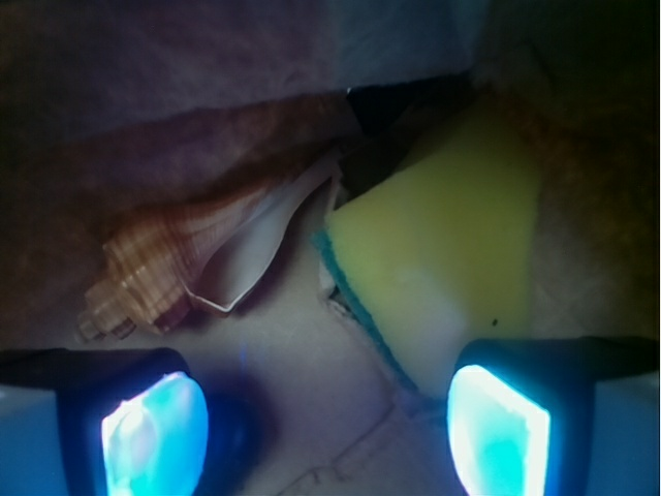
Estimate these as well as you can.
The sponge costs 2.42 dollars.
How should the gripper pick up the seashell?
Grip it gently around its body, avoiding the thin edge of its opening.
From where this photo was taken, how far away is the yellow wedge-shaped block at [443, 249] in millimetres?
81 millimetres
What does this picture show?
It shows a dim view of a spiral seashell and a yellow sponge-like block, with two glowing blue-white gripper fingertips at the bottom.
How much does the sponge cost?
The sponge costs 2.42 dollars.
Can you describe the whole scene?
A brownish spiral shell lies on the left with its pale opening showing, and a yellow block with a teal layer along one edge is on the right. A dark object is partly hidden behind the block, and the pale surface below has thin crack-like lines. The lighting is dim, apart from the bright blue-white glow on the two gripper fingers at the bottom corners.
